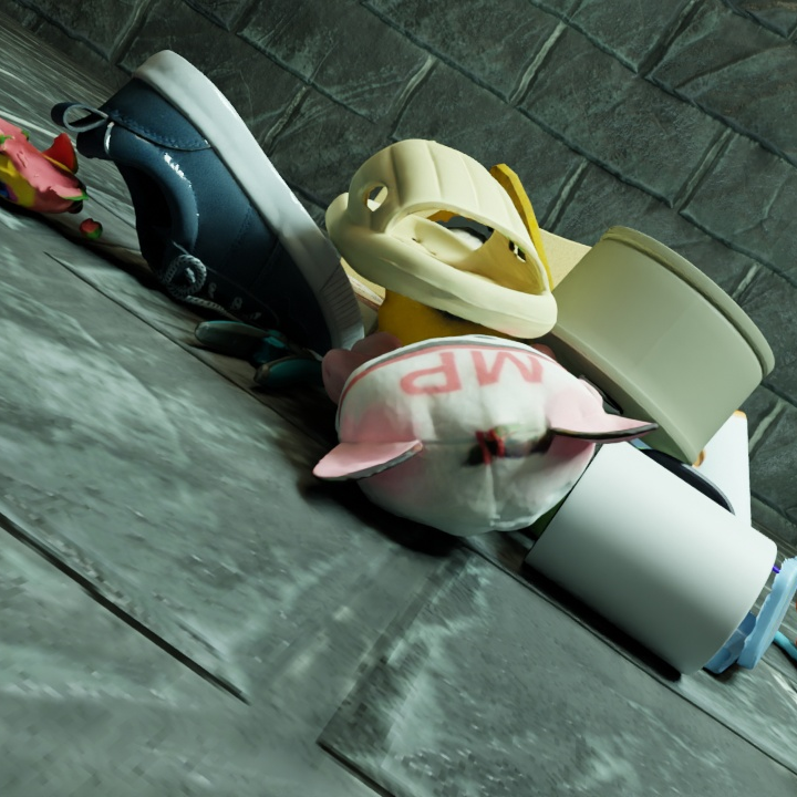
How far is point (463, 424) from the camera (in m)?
0.446
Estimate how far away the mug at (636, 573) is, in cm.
51.8
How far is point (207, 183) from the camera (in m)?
0.556
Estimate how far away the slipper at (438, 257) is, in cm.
57.3
